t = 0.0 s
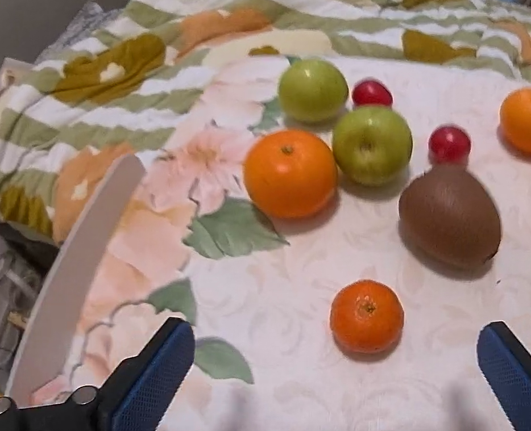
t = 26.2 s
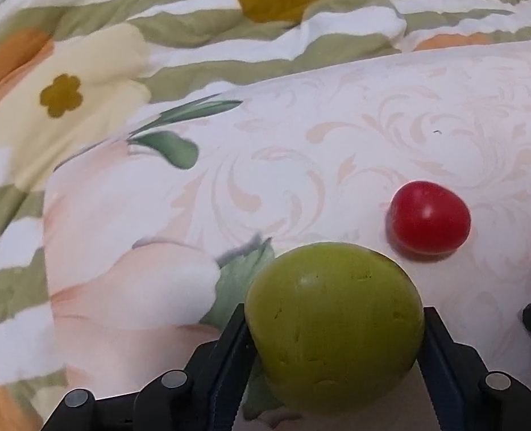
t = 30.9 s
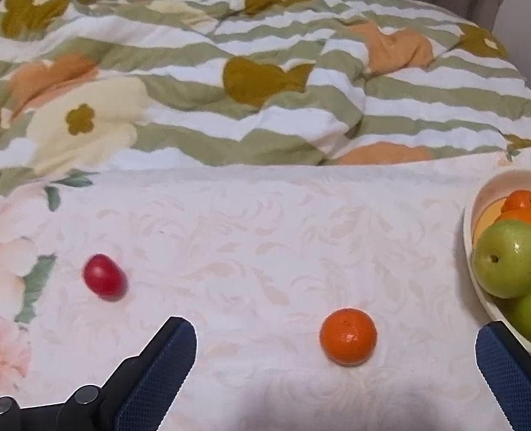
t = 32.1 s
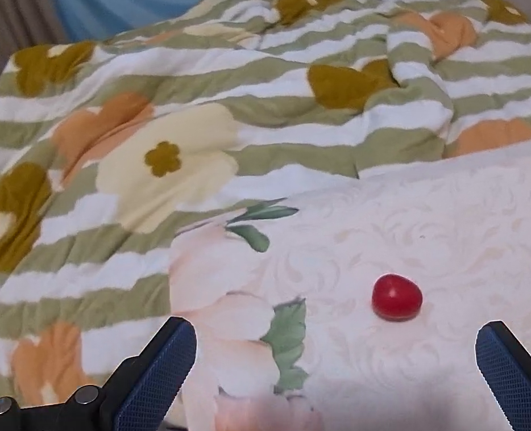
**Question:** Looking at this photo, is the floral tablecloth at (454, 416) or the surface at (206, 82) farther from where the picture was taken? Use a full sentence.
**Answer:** Between the floral tablecloth at (454, 416) and the surface at (206, 82), the more distant from the lens is the surface at (206, 82).

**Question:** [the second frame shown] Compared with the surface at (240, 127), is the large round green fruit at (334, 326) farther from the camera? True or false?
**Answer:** false

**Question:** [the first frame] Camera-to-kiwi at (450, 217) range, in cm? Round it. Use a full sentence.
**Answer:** The kiwi at (450, 217) has a depth from the camera of 16 cm.

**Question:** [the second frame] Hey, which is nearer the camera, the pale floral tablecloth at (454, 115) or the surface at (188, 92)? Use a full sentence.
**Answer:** Of the surface at (188, 92) and the pale floral tablecloth at (454, 115), the one nearer the lens is the pale floral tablecloth at (454, 115).

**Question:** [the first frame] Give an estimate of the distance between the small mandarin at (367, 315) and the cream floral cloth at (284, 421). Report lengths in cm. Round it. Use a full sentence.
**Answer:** The estimated distance from the cream floral cloth at (284, 421) to the small mandarin at (367, 315) is 7 cm.

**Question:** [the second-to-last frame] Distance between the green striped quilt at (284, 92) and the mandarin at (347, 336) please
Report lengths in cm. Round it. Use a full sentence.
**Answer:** The green striped quilt at (284, 92) and the mandarin at (347, 336) sit about 48 cm from each other.

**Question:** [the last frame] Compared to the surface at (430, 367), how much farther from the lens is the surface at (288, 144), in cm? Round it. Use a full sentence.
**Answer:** From the viewpoint, the surface at (288, 144) is farther than the surface at (430, 367) by approximately 40 cm.

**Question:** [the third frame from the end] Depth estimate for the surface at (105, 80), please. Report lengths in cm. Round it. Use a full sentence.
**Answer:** The depth of the surface at (105, 80) is 44 cm.

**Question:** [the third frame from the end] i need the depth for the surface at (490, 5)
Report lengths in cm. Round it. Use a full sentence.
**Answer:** The camera's distance to the surface at (490, 5) comes out to 54 cm.

